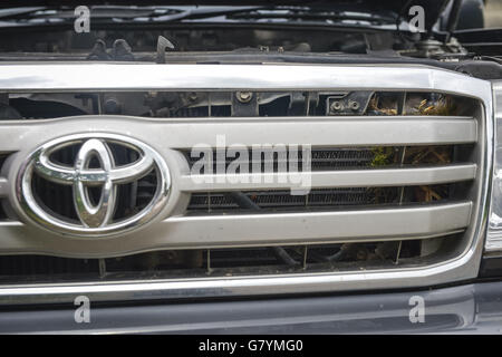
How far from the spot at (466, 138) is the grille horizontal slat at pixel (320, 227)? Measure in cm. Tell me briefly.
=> My estimate is 22.1 cm.
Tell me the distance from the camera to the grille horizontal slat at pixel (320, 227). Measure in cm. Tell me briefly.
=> Its depth is about 98.7 cm.
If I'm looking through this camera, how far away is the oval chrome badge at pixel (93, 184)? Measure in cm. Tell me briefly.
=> Roughly 91.9 cm.
